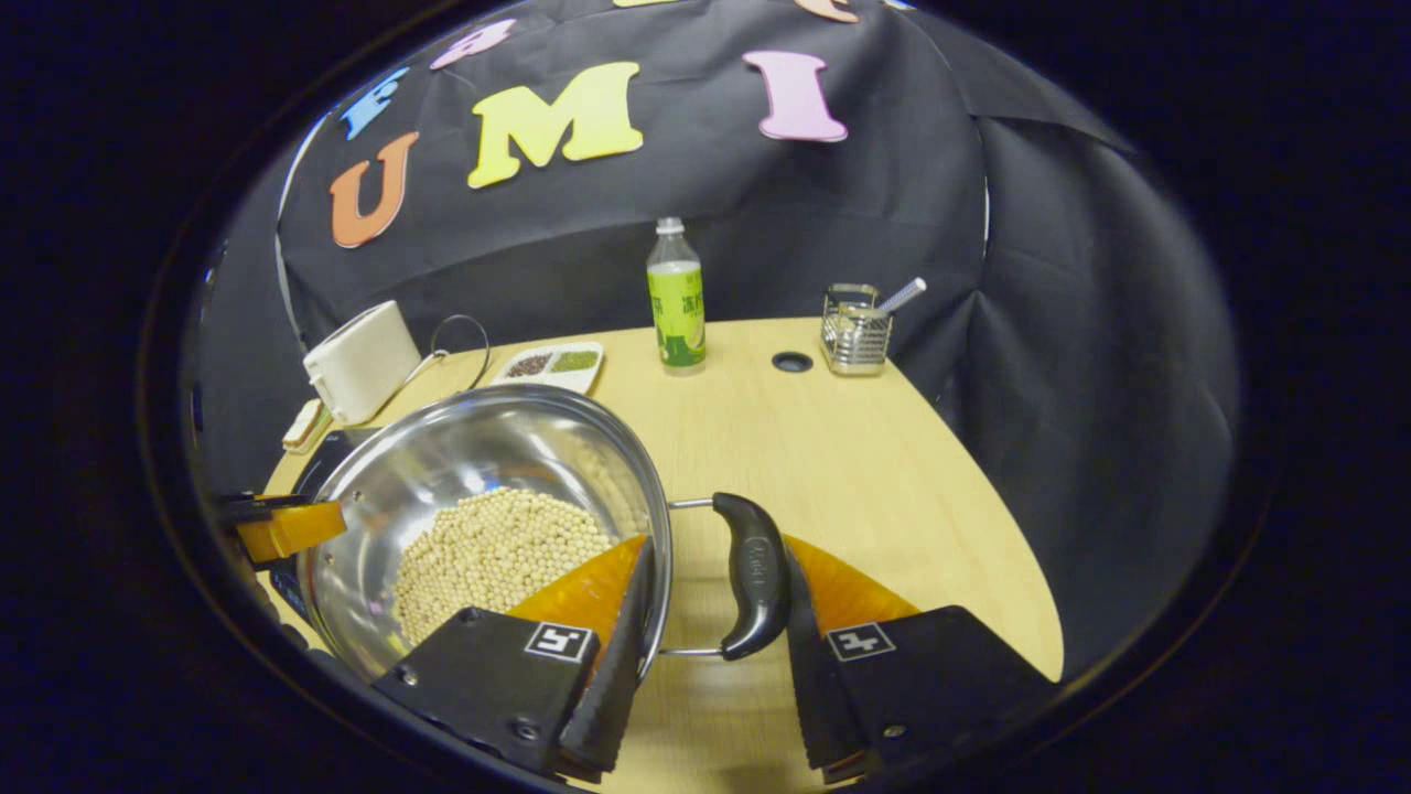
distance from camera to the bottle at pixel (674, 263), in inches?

14.3

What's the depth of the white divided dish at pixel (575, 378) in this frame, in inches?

17.3

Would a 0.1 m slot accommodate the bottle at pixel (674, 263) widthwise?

Yes.

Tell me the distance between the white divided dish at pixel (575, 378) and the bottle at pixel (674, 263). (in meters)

0.208

